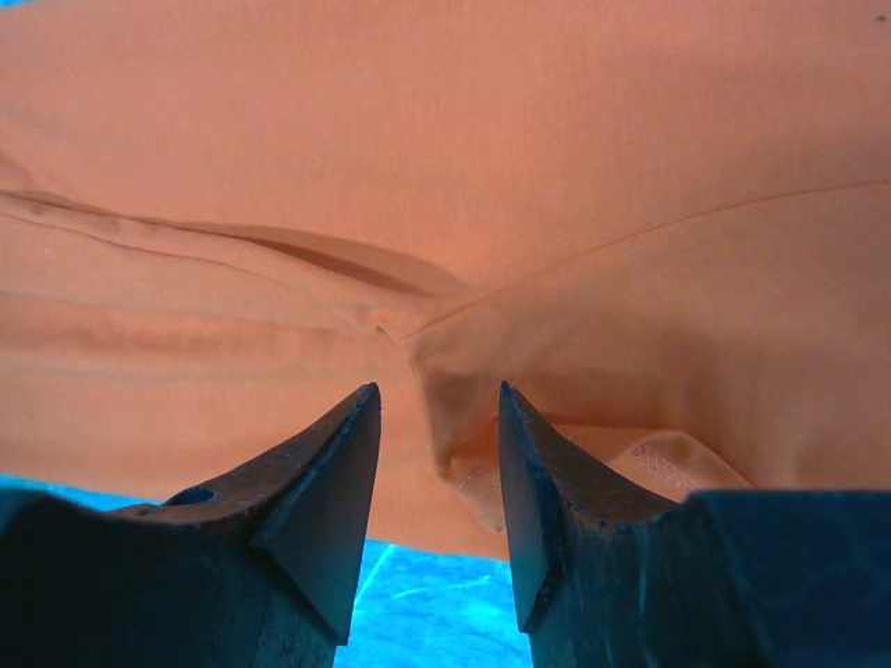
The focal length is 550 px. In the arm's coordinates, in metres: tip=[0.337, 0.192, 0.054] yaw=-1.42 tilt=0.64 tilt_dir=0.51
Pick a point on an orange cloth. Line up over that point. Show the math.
Orange cloth: at (614, 208)
Going straight down, the gripper lands at: (466, 361)
Offset right in the picture ≈ 0.043 m
Offset up in the picture ≈ 0.049 m
Picture right, in the arm's axes = (cos(yaw), sin(yaw)) = (cos(-1.42), sin(-1.42)) = (0.150, -0.989)
Picture up, in the arm's axes = (-sin(yaw), cos(yaw)) = (0.989, 0.150)
Move = offset right · picture right + offset up · picture up = 0.043 · (0.150, -0.989) + 0.049 · (0.989, 0.150) = (0.055, -0.035) m
New position = tip + move = (0.337, 0.192) + (0.055, -0.035) = (0.392, 0.157) m
Length of the move = √(0.055² + (-0.035)²) = 0.065 m
Lined up before moving (within 0.02 m)? 0.065 ≥ 0.02, so no
